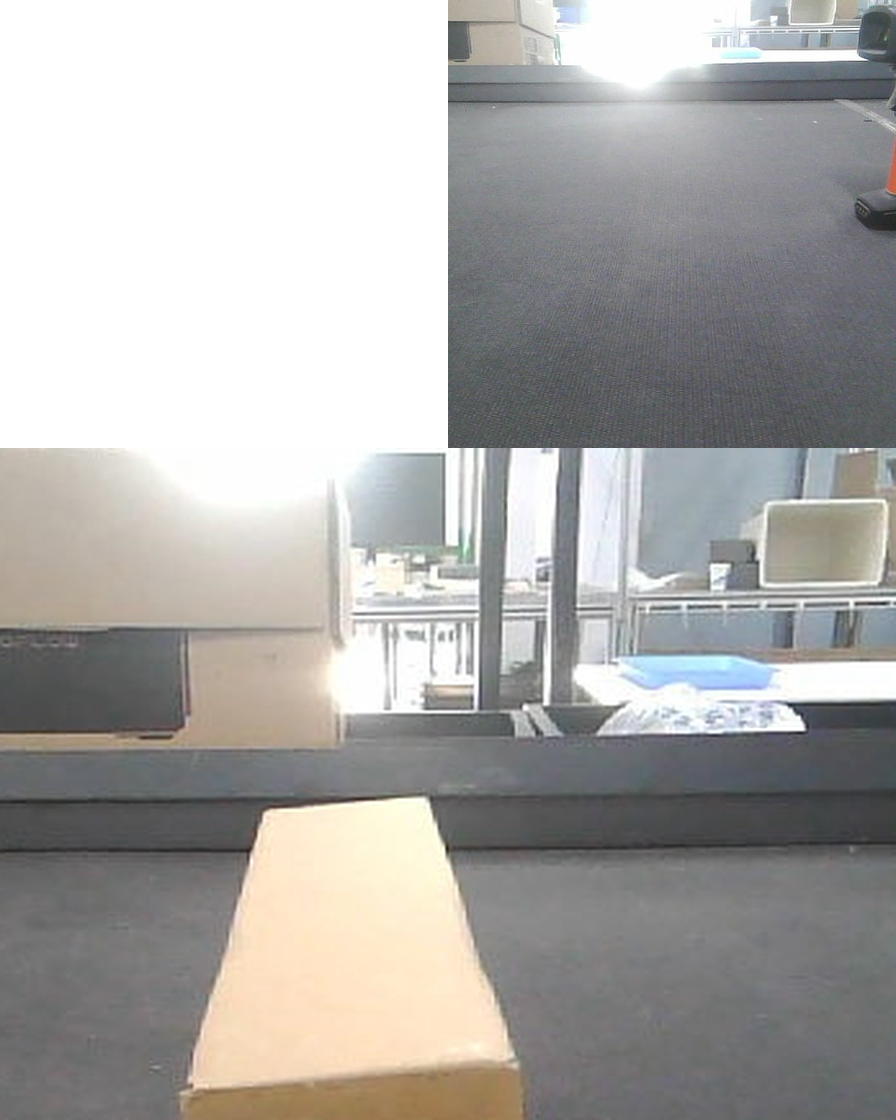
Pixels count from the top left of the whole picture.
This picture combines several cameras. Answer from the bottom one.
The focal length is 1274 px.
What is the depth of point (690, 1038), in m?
0.60
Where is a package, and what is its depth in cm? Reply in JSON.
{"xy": [356, 1023], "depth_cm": 21.2}
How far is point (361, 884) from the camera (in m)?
0.31
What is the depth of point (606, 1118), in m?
0.52
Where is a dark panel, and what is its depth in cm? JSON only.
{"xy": [23, 683], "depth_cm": 95.2}
